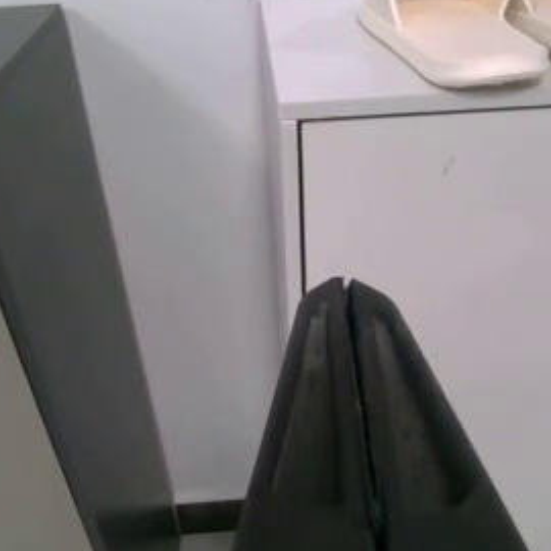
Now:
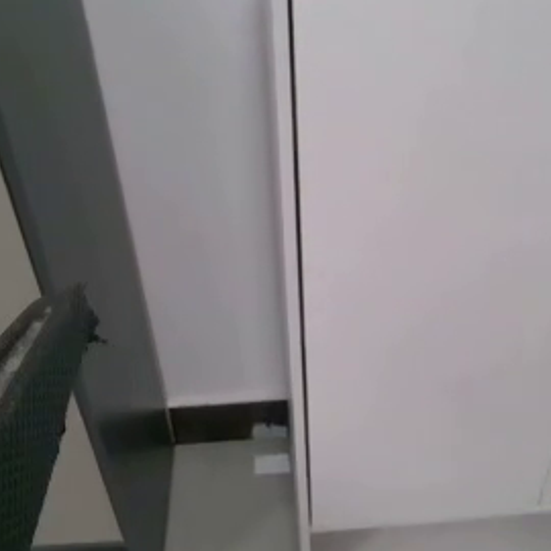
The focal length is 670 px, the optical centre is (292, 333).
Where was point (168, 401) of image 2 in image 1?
[175, 497]
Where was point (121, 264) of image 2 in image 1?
[131, 387]
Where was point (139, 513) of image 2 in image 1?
out of view
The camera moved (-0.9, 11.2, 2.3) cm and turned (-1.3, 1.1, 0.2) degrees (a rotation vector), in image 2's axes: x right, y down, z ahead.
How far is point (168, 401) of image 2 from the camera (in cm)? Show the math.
Same point in image 1: (175, 497)
Lens distortion: small
Corrected for the turn = (175, 497) rotated by (1.3, -1.1, -0.2) degrees = (163, 482)
Disparity in y = 482 - 401 = 81 px
Pixels from centre = 482 - 333 = 149 px
Depth = (focal length * move down - pixels from centre * move ahead) / disparity = (670 * 11.2 - 149 * 2.3) / 81 = (7504 - 342.7) / 81 = 7161.3 / 81 = 88.4 cm
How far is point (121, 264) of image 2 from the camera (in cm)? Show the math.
Same point in image 1: (131, 387)
Lens distortion: small
Corrected for the turn = (131, 387) rotated by (1.3, -1.1, -0.2) degrees = (118, 373)
Disparity in y = 373 - 264 = 109 px
Pixels from centre = 373 - 333 = 40 px
Depth = (focal length * move down - pixels from centre * move ahead) / disparity = (670 * 11.2 - 40 * 2.3) / 109 = (7504 - 92) / 109 = 7412 / 109 = 68.0 cm
